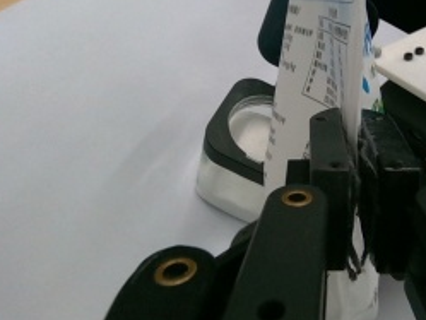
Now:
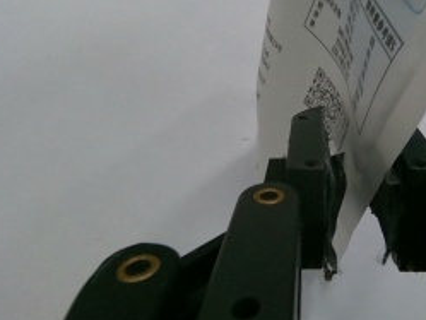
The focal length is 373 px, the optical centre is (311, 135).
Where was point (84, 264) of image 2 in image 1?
out of view
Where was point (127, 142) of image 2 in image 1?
out of view
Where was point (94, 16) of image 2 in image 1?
out of view
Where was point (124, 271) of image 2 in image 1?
on the gripper
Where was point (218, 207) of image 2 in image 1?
out of view
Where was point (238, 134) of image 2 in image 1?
out of view
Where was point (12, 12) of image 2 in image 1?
out of view
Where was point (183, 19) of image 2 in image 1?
out of view
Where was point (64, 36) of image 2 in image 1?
out of view
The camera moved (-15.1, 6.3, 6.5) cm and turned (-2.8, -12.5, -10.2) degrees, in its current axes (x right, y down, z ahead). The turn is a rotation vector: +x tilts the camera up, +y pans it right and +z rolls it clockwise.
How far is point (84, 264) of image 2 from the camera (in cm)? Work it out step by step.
Same point in image 1: out of view, so can't triangulate
Depth by eye ≈ 14.0 cm
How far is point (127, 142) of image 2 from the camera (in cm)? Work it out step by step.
Same point in image 1: out of view, so can't triangulate
Depth by eye ≈ 16.6 cm
